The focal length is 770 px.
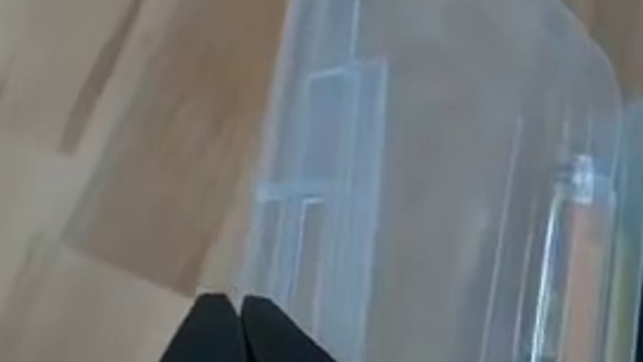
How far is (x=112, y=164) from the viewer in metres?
0.20

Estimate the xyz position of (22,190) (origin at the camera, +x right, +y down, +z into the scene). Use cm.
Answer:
(-7.5, 0.2, 18.3)

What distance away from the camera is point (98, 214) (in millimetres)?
191

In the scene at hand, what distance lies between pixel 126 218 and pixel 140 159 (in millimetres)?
17

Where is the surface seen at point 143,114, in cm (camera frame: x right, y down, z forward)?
(-4.8, -1.8, 20.3)

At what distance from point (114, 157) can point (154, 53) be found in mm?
33

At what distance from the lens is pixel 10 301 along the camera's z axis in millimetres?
183

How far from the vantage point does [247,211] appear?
0.687 ft

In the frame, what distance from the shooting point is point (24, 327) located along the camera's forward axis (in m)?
0.18

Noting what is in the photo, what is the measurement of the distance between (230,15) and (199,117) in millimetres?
33

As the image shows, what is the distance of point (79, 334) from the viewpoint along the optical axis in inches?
7.38

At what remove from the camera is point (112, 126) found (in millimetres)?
198

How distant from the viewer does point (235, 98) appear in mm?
217

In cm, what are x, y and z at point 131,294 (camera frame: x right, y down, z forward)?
(-4.9, 2.9, 19.1)

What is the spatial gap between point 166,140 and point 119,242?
0.03 metres

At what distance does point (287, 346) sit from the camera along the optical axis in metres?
0.09
